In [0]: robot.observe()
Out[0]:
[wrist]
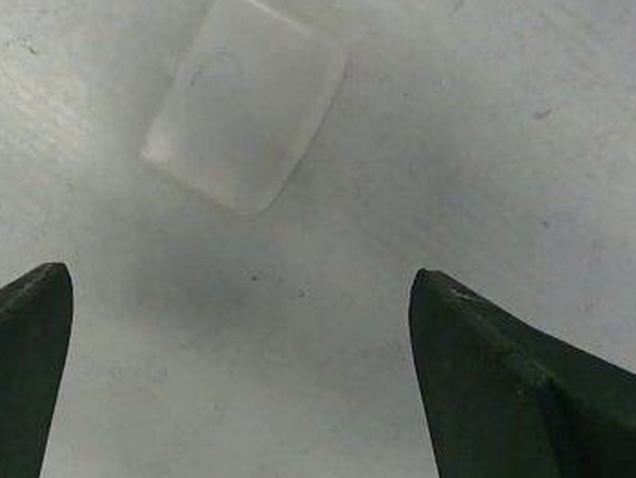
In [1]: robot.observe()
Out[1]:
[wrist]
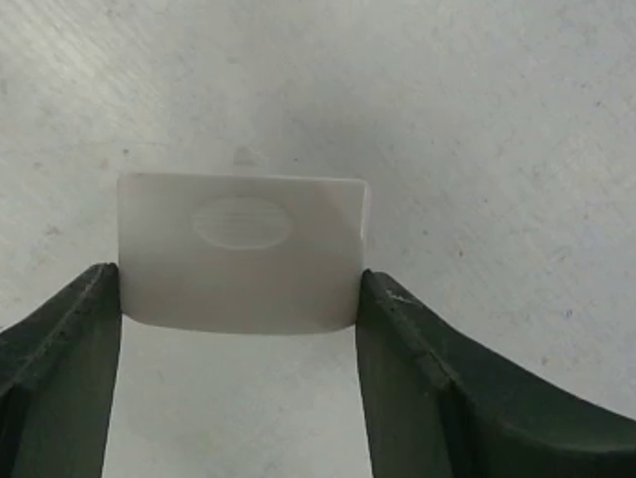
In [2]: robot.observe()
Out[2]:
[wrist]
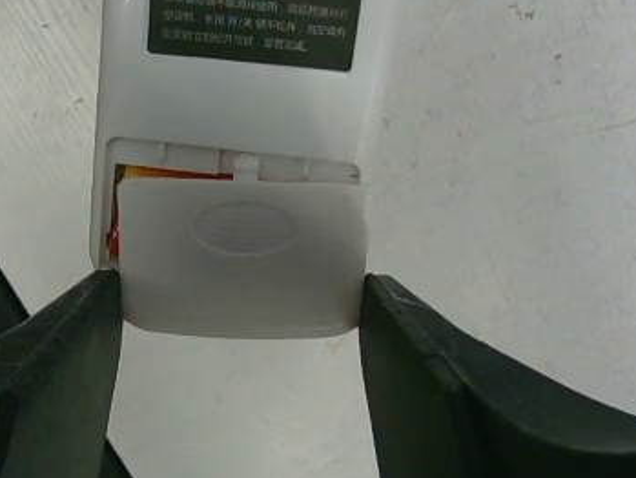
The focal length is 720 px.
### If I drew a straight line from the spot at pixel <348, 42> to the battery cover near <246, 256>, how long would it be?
Close to 4.4 centimeters.

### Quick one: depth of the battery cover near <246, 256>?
The camera is 13.8 centimeters from the battery cover near <246, 256>.

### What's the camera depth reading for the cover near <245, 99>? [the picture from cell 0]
That's 17.5 centimeters.

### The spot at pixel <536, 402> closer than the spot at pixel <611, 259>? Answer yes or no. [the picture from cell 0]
yes

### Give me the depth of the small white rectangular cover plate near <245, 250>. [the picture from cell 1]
About 15.0 centimeters from the camera.

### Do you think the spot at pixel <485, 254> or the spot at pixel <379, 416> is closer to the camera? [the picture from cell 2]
the spot at pixel <379, 416>

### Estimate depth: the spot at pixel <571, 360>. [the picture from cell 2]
37.9 centimeters or so.

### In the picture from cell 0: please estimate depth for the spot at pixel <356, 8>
17.0 centimeters from the camera.

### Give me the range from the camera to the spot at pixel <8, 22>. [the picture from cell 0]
I'd say 16.3 centimeters.

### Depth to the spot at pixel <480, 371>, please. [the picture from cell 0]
That's 10.8 centimeters.

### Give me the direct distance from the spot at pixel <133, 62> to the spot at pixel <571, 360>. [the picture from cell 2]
Roughly 31.6 centimeters.

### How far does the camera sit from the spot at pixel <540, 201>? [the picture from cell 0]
Somewhere near 19.2 centimeters.

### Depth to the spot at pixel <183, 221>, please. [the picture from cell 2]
Estimated at 13.5 centimeters.

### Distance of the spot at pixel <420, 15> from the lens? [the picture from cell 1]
Estimated at 19.6 centimeters.

